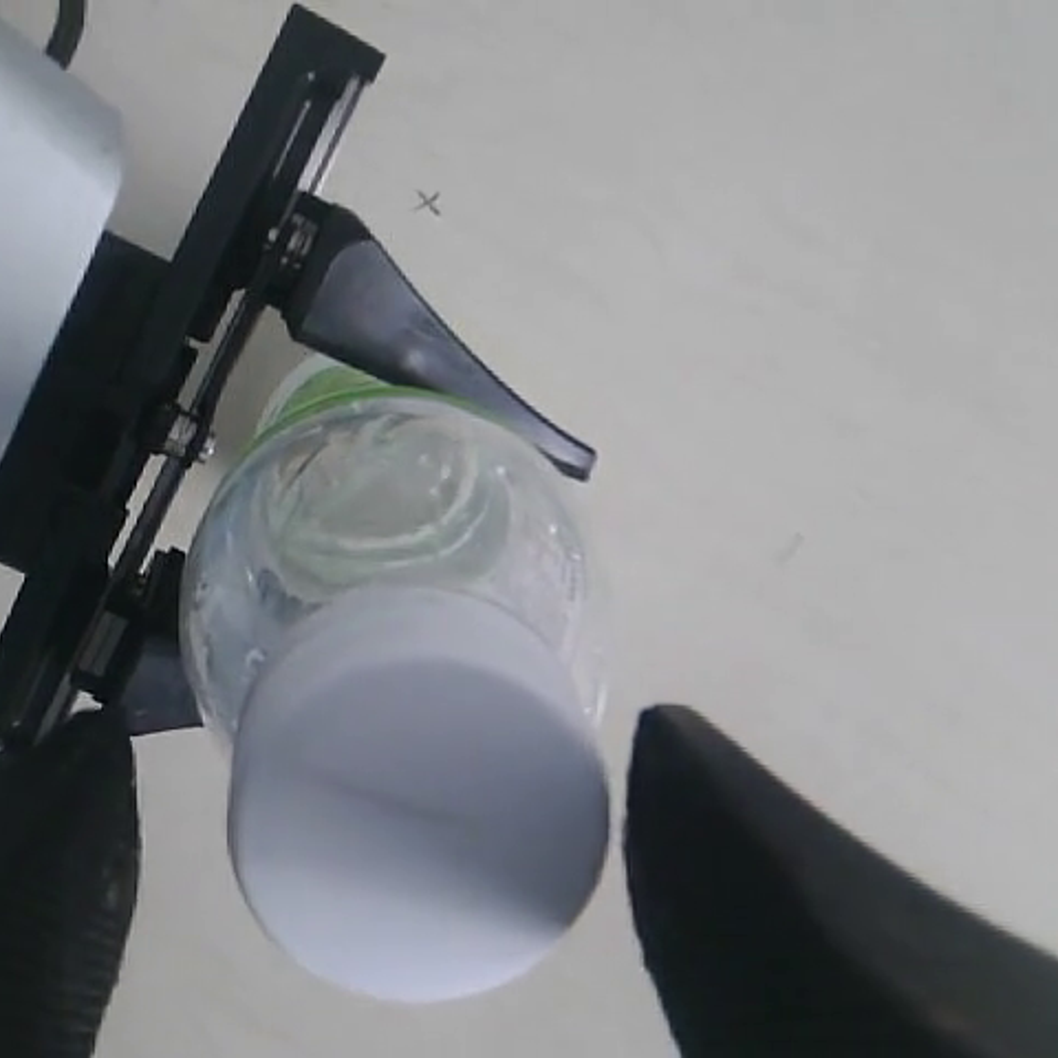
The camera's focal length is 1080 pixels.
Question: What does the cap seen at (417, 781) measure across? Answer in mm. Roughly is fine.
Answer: 37 mm

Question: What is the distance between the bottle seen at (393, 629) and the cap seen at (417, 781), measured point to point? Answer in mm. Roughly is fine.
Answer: 15 mm

